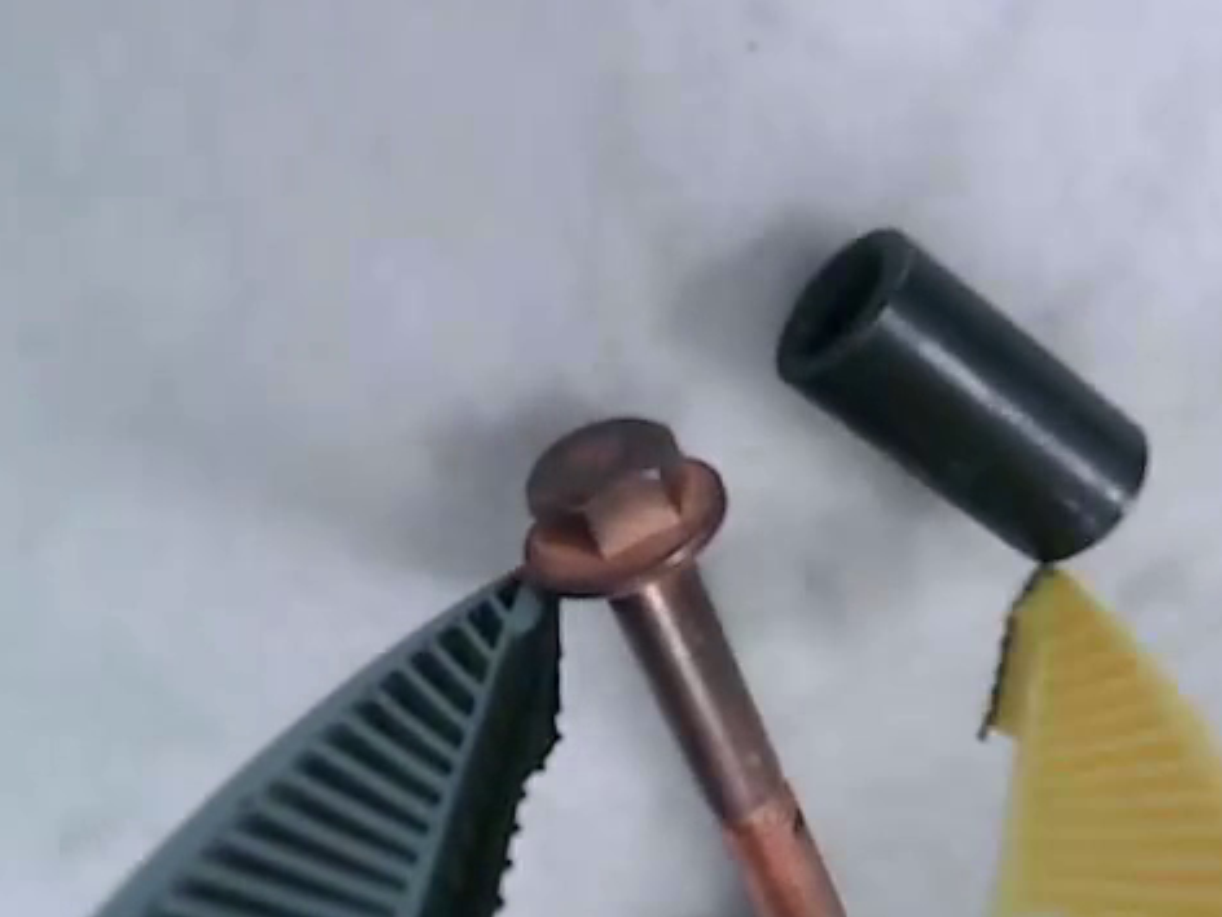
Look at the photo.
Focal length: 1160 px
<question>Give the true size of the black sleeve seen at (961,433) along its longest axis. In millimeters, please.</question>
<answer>Best guess, 40 millimeters.</answer>
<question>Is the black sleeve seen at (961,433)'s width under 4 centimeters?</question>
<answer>Yes.</answer>
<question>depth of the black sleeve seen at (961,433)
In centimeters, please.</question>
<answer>Around 11.5 centimeters.</answer>
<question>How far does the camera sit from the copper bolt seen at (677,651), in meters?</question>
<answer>0.119 meters or so.</answer>
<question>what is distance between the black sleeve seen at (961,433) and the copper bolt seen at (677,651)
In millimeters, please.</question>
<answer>~36 millimeters</answer>
